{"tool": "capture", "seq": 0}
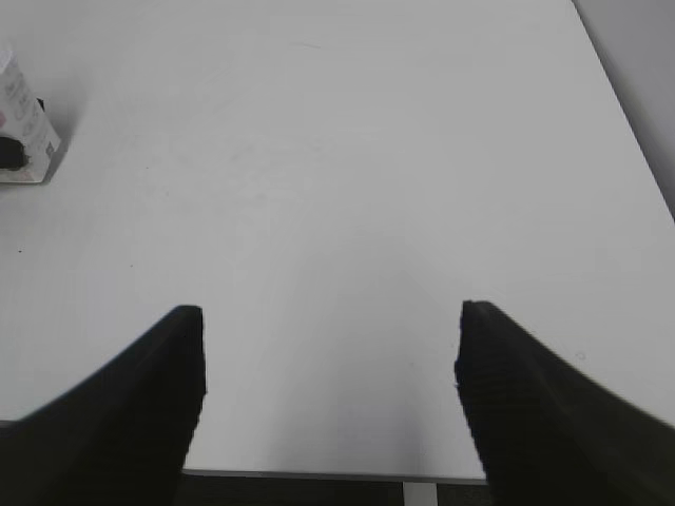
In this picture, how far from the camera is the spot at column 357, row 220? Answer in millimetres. approx. 429mm
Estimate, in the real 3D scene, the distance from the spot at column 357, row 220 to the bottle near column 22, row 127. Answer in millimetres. approx. 267mm
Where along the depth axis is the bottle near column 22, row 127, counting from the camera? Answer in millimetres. approx. 397mm
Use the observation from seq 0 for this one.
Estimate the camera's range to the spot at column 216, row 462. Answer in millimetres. approx. 315mm
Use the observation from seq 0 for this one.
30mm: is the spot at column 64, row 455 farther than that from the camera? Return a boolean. true
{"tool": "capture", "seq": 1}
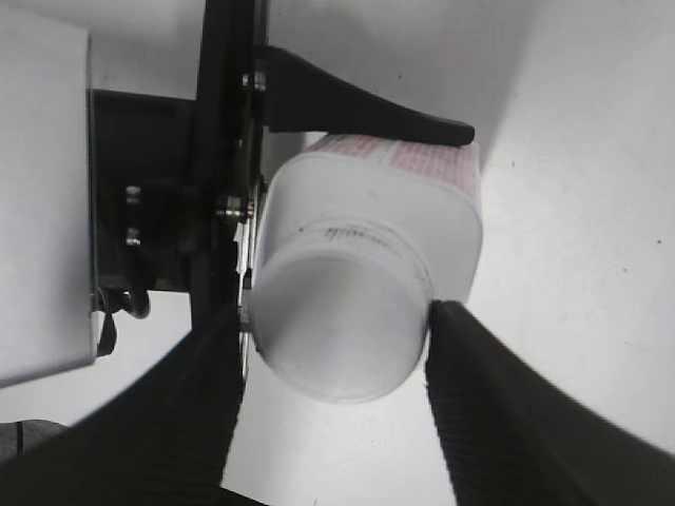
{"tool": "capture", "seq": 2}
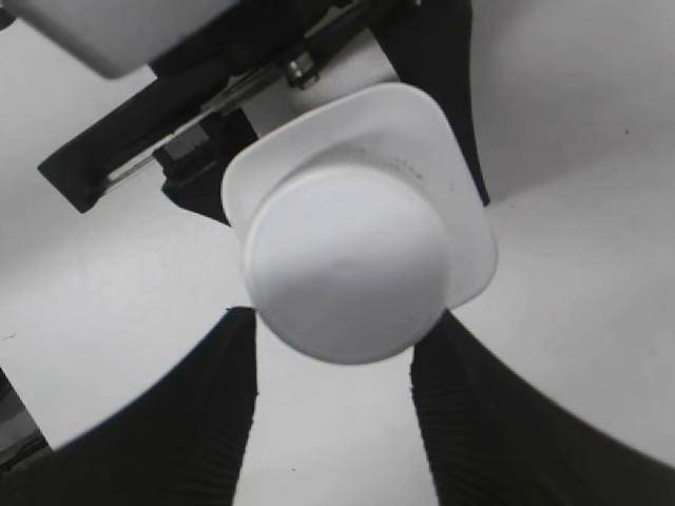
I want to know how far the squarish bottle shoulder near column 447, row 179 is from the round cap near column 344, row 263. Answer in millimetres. approx. 36mm
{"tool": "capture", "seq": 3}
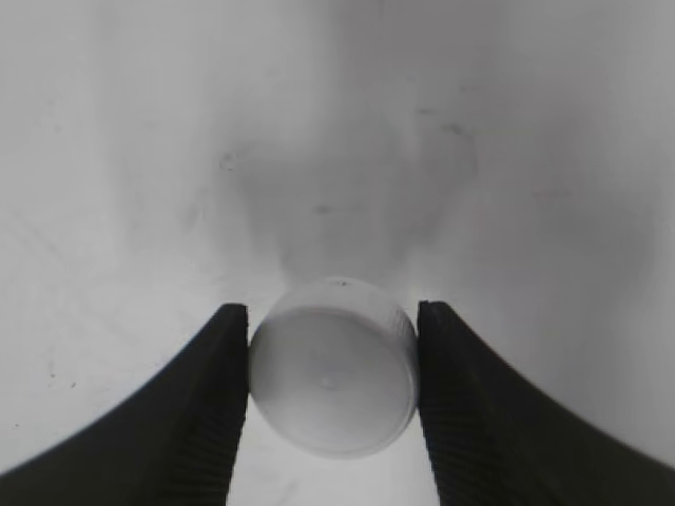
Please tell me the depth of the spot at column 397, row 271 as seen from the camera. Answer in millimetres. approx. 140mm
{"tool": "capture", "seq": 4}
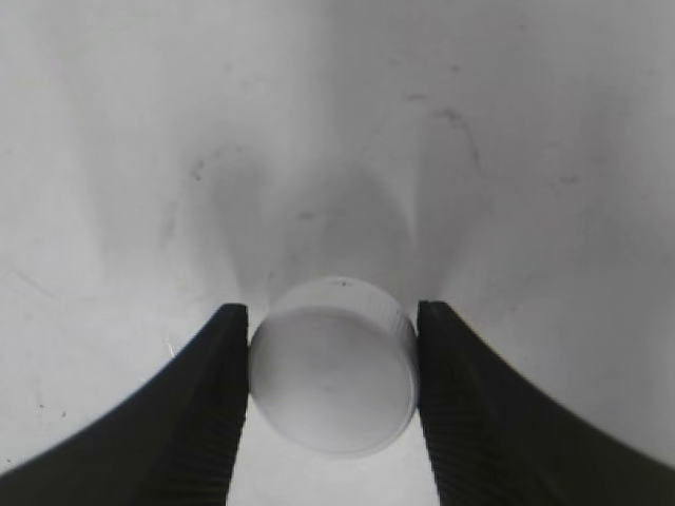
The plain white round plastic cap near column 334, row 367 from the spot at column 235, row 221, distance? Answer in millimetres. approx. 42mm
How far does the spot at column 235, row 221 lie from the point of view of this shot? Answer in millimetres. approx. 125mm
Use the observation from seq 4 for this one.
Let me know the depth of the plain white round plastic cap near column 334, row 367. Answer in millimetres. approx. 113mm
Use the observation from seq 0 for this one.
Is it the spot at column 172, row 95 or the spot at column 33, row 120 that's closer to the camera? the spot at column 33, row 120
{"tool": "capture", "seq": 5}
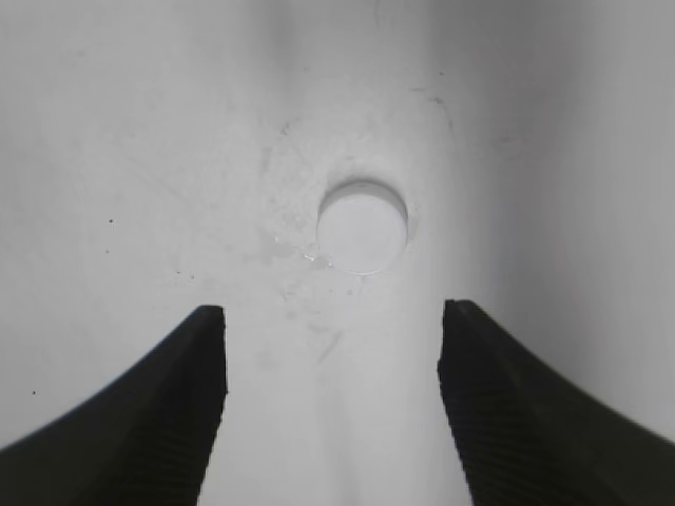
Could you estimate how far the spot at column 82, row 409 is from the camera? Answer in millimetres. approx. 77mm
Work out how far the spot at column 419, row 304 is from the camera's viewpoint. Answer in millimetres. approx. 238mm
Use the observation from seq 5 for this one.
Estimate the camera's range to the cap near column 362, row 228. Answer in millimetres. approx. 220mm
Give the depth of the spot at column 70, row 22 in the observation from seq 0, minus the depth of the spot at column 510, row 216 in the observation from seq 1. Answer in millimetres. 357mm
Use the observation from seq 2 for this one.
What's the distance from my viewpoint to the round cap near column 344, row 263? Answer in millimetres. approx. 96mm
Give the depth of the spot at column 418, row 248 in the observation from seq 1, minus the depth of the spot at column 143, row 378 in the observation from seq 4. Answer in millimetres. -24mm
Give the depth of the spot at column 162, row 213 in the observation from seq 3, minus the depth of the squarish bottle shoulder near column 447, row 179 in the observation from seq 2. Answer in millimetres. 26mm
